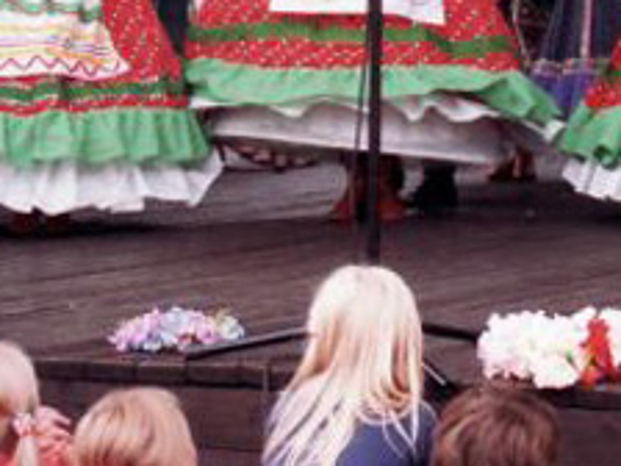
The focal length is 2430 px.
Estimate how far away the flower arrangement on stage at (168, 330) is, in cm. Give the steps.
Edges: (107, 337), (245, 330)
True span ≈ 28.3 cm
Span in the image = √((245 - 107)² + (337 - 330)²) = 138 px
Depth = focal length × true span / span in the image = 2430 × 28.3 / 138 = 498.3 cm
